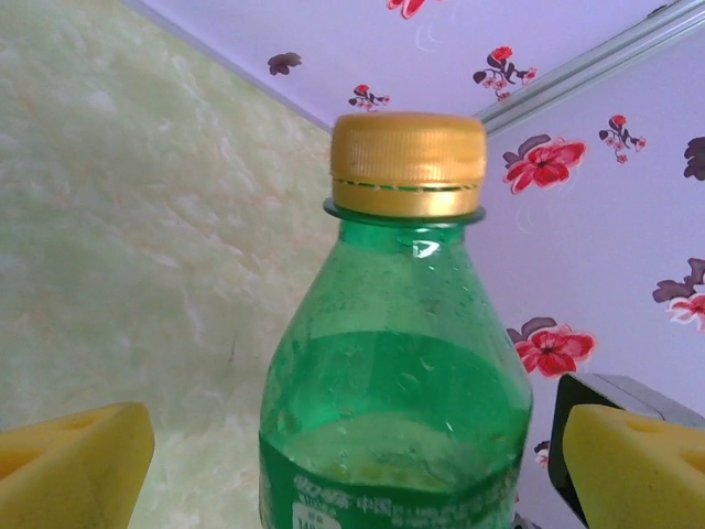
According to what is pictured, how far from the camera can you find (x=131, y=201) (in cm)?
31.1

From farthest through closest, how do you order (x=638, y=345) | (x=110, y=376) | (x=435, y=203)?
(x=638, y=345)
(x=110, y=376)
(x=435, y=203)

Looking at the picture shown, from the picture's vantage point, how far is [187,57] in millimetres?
417

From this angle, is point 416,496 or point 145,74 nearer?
point 416,496

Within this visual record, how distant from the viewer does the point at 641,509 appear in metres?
0.071

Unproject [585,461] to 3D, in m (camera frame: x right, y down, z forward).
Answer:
(0.048, 0.041, 0.088)

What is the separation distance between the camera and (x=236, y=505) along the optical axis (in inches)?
11.51

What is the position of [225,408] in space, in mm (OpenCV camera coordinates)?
(-92, 105, 313)

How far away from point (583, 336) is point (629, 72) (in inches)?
14.72

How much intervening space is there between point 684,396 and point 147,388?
58.2 cm

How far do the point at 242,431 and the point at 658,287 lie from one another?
0.527 meters

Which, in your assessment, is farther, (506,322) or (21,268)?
(506,322)

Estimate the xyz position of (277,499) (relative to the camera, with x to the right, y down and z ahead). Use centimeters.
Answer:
(-1.7, 5.2, 9.5)

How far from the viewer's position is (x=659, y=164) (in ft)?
1.845

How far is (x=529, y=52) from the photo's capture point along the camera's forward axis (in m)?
0.586

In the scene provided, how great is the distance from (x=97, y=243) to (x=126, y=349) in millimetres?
72

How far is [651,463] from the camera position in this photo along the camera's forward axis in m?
0.069

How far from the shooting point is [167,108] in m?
0.372

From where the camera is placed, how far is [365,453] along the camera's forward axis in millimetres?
85

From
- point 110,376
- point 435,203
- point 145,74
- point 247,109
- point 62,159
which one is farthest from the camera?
point 247,109

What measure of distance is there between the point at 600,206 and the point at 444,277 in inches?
23.95

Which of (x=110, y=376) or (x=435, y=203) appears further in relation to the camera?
(x=110, y=376)

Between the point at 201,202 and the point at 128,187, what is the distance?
6.3 centimetres
